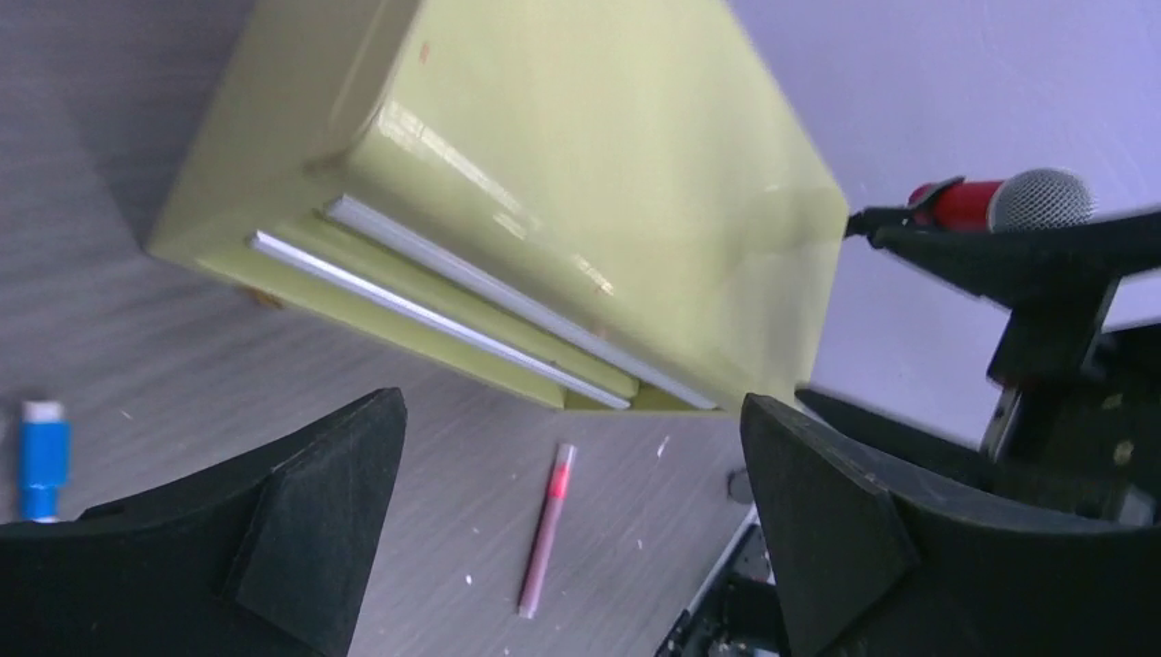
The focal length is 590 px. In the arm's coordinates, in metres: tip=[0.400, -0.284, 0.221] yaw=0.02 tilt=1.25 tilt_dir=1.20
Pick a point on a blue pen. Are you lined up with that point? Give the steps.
Blue pen: pixel (45, 427)
Where the gripper would land if lowered vertically: (250, 423)
Error right in the picture ≈ -0.074 m
Error up in the picture ≈ -0.005 m
Picture right, in the arm's axes = (cos(yaw), sin(yaw)) = (cos(0.02), sin(0.02)) = (1.000, 0.020)
Picture up, in the arm's axes = (-sin(yaw), cos(yaw)) = (-0.020, 1.000)
Move = error right · picture right + error up · picture up = -0.074 · (1.000, 0.020) + (-0.005) · (-0.020, 1.000) = (-0.074, -0.006) m
New position = tip + move = (0.400, -0.284) + (-0.074, -0.006) = (0.326, -0.290) m
Distance to move = √((-0.074)² + (-0.006)²) = 0.074 m
Lined up (within 0.02 m)? 0.074 ≥ 0.02, so no
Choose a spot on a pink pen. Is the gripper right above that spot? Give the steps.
Pink pen: pixel (557, 485)
Where the gripper would land if lowered vertically: (250, 423)
Error right in the picture ≈ 0.211 m
Error up in the picture ≈ -0.037 m
Picture right, in the arm's axes = (cos(yaw), sin(yaw)) = (cos(0.02), sin(0.02)) = (1.000, 0.020)
Picture up, in the arm's axes = (-sin(yaw), cos(yaw)) = (-0.020, 1.000)
Move = error right · picture right + error up · picture up = 0.211 · (1.000, 0.020) + (-0.037) · (-0.020, 1.000) = (0.212, -0.033) m
New position = tip + move = (0.400, -0.284) + (0.212, -0.033) = (0.612, -0.317) m
Distance to move = √(0.212² + (-0.033)²) = 0.215 m
Lined up (within 0.02 m)? 0.215 ≥ 0.02, so no
